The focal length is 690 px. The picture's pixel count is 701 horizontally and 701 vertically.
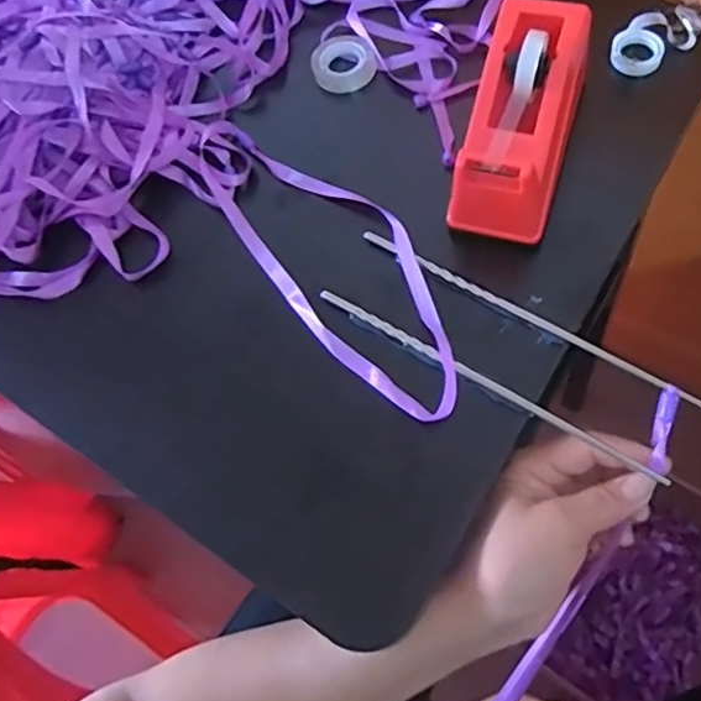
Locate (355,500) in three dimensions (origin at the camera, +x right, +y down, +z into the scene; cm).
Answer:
(0.5, 8.1, 40.0)

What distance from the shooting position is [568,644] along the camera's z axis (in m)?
0.924

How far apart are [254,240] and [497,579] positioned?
0.256 m

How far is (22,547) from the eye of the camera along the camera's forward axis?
42.55 inches

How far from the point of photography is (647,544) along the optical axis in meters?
0.945

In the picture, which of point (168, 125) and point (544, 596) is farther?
point (168, 125)

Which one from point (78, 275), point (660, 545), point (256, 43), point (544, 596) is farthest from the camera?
point (660, 545)

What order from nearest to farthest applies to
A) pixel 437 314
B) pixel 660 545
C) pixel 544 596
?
pixel 544 596, pixel 437 314, pixel 660 545

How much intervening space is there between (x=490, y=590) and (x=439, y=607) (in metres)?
0.029

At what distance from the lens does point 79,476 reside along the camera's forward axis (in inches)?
58.33

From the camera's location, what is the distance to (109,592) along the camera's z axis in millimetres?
1111

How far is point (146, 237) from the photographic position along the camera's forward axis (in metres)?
0.482

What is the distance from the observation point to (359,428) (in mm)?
406

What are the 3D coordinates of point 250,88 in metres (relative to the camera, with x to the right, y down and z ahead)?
(-0.076, -0.201, 0.519)

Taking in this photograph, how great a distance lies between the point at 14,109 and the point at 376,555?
399mm

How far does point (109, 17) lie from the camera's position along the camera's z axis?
0.521 meters

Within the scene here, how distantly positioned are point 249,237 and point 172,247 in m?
0.057

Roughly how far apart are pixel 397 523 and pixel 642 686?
72.0 cm

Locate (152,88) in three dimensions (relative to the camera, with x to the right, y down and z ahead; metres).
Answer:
(-0.148, -0.199, 0.520)

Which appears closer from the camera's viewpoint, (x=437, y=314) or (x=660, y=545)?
(x=437, y=314)

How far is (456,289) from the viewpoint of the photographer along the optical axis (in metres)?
0.424

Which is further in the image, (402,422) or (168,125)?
(168,125)
